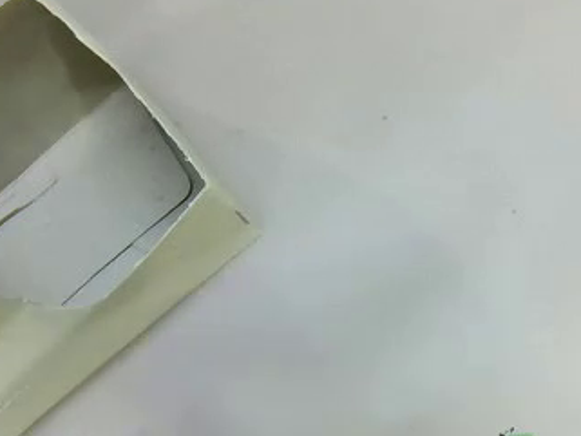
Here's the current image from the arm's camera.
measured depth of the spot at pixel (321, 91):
253mm.
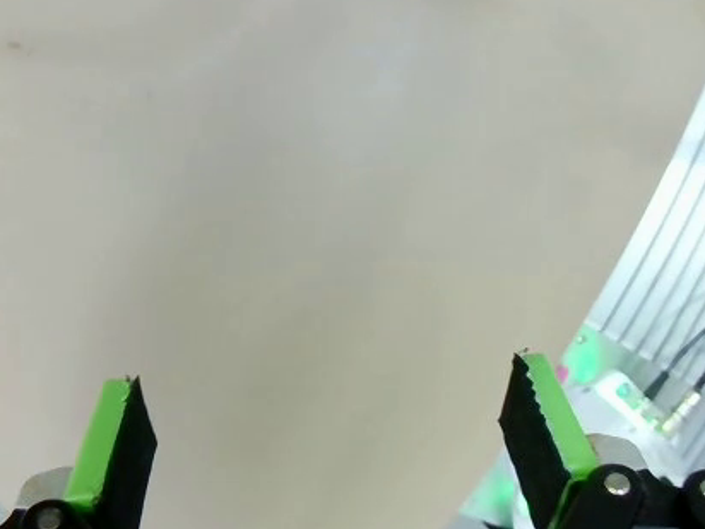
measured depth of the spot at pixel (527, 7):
374mm.
